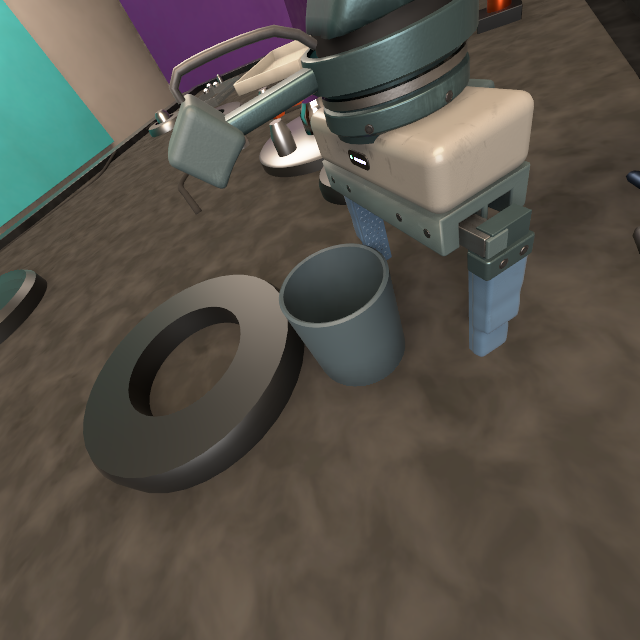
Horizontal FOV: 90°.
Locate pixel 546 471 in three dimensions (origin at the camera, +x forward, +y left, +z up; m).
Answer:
(0.203, -0.144, -0.097)

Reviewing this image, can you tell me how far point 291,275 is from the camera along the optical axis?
0.891ft

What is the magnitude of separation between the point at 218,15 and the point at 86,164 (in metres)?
1.342

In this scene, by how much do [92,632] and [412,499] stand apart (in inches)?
10.14

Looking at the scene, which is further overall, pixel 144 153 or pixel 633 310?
pixel 144 153

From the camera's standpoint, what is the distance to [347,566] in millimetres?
208

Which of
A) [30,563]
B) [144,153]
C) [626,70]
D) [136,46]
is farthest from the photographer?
[136,46]

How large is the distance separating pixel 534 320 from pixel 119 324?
0.552 meters

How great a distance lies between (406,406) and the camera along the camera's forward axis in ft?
0.855

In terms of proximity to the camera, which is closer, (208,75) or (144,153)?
(144,153)

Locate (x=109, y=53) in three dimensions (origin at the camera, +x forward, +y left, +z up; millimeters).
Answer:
(2383, 1577, 1997)

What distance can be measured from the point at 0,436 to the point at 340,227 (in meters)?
0.544

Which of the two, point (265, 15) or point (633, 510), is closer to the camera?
point (633, 510)

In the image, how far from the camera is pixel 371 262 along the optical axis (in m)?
0.267

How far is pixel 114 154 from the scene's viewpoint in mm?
1428

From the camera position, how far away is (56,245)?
90.0 centimetres

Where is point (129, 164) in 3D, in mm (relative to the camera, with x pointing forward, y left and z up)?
(1246, 747, 609)

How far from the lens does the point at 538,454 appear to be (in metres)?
0.210

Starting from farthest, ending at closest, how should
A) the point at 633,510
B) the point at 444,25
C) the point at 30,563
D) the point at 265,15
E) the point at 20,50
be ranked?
the point at 20,50 → the point at 265,15 → the point at 30,563 → the point at 633,510 → the point at 444,25

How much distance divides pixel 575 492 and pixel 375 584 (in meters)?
0.134

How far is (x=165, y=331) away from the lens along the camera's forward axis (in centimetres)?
39.9

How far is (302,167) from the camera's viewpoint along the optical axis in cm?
60.4

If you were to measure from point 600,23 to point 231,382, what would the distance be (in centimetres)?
88.8
